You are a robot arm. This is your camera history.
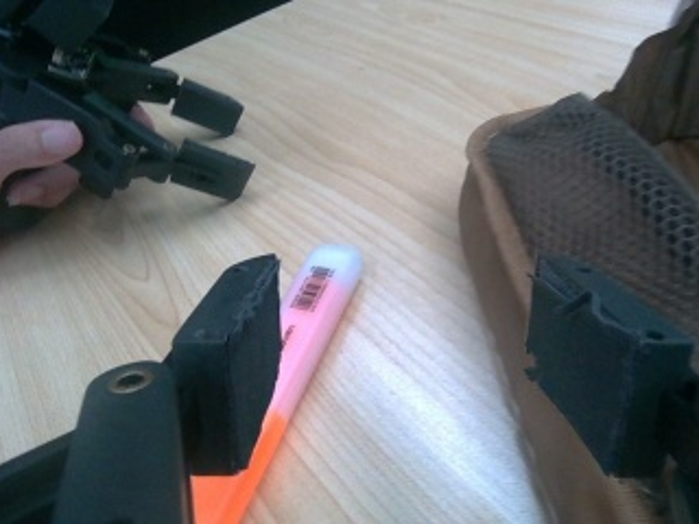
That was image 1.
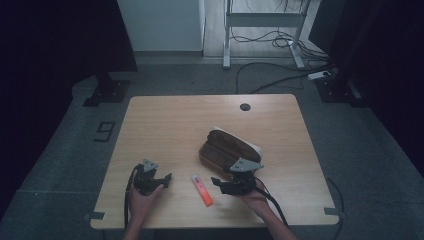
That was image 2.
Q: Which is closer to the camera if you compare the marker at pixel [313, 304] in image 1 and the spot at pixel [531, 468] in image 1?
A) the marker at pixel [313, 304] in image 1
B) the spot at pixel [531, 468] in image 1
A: B)
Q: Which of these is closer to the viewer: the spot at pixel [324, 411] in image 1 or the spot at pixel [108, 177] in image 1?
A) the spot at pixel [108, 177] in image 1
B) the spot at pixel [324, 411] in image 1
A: B)
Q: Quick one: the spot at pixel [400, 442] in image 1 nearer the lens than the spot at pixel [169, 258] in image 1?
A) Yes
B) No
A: A)
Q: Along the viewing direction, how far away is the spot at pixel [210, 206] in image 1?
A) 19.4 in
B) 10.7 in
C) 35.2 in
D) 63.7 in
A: B)
